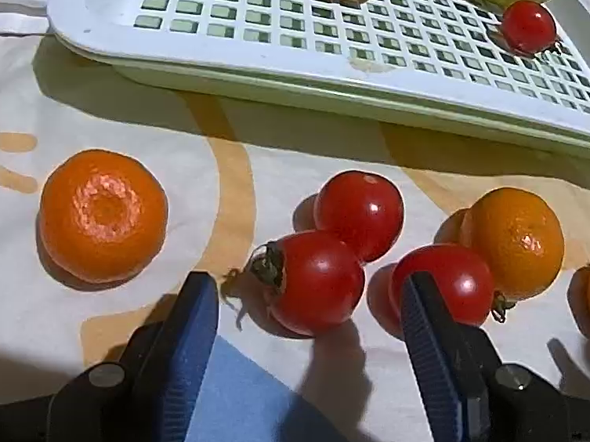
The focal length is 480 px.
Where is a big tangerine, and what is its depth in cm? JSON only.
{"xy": [517, 240], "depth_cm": 14.7}
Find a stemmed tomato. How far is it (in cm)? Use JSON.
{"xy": [313, 282], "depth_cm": 12.3}
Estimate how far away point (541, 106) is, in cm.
17.6
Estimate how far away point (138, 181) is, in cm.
12.6
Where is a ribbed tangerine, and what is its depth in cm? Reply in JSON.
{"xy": [102, 215], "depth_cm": 11.7}
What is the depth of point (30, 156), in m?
0.14
